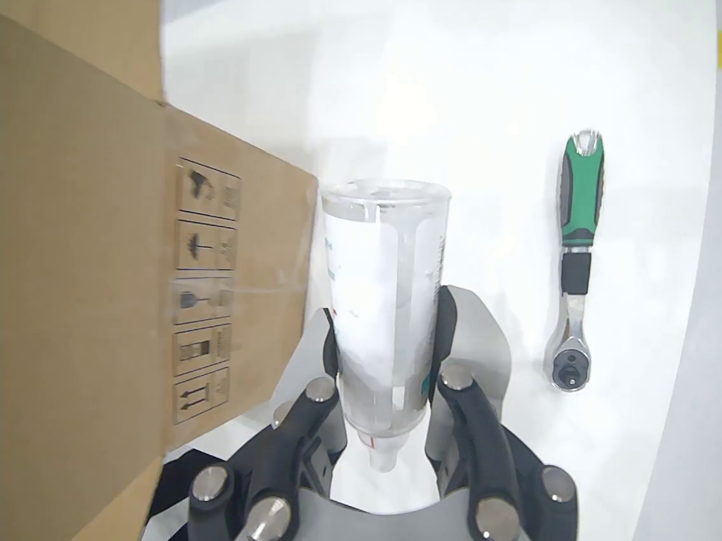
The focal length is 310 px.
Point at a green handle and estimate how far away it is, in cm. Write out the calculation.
Pixel: (581, 179)
Opposite edges: (579, 246), (583, 131)
Apparent size = sqrt((583 - 579)**2 + (246 - 131)**2) = 115 px
Physical size ~ 8.9 cm
Distance = focal length * physical size / apparent size = 310 * 8.9 / 115 = 24.0 cm
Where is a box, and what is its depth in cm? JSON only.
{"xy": [154, 240], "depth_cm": 17.5}
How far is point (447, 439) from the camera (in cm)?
8.7
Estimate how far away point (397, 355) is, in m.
0.100
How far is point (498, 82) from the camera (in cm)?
25.9
